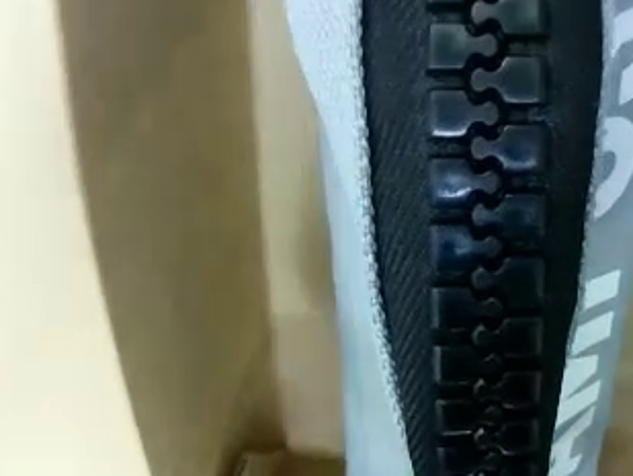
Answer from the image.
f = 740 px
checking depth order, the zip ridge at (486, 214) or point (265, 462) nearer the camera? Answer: zip ridge at (486, 214)
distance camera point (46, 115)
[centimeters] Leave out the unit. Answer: 13.9
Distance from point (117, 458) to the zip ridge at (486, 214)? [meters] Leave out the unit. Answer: 0.137
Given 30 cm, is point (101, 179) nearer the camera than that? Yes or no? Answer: Yes.
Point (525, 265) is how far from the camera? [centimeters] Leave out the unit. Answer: 8.3
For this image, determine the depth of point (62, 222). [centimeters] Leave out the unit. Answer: 15.0
